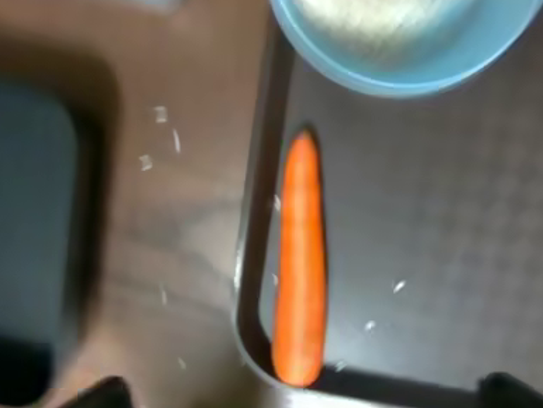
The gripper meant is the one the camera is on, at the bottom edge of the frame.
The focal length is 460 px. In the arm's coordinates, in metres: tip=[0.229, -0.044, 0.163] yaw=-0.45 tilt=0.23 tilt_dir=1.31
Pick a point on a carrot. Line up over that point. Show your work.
Carrot: at (298, 342)
Going straight down, the gripper lands at: (318, 229)
Error right in the image ≈ -0.011 m
Error up in the image ≈ -0.063 m
Image right, in the arm's axes = (cos(yaw), sin(yaw)) = (cos(-0.45), sin(-0.45)) = (0.900, -0.435)
Image up, in the arm's axes = (-sin(yaw), cos(yaw)) = (0.435, 0.900)
Move = error right × image right + error up × image up = -0.011 × (0.900, -0.435) + (-0.063) × (0.435, 0.900) = (-0.037, -0.052) m
Target = tip + move = (0.229, -0.044) + (-0.037, -0.052) = (0.192, -0.096) m
Length of the move = √((-0.037)² + (-0.052)²) = 0.064 m
Lined up already (within 0.02 m)? 0.064 ≥ 0.02, so no
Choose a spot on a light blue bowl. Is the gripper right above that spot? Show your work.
Light blue bowl: at (492, 24)
Going straight down, the gripper lands at: (318, 229)
Error right in the image ≈ 0.078 m
Error up in the image ≈ 0.101 m
Image right, in the arm's axes = (cos(yaw), sin(yaw)) = (cos(-0.45), sin(-0.45)) = (0.900, -0.435)
Image up, in the arm's axes = (-sin(yaw), cos(yaw)) = (0.435, 0.900)
Move = error right × image right + error up × image up = 0.078 × (0.900, -0.435) + 0.101 × (0.435, 0.900) = (0.114, 0.057) m
Target = tip + move = (0.229, -0.044) + (0.114, 0.057) = (0.343, 0.013) m
Length of the move = √(0.114² + 0.057²) = 0.127 m
Lined up (within 0.02 m)? 0.127 ≥ 0.02, so no
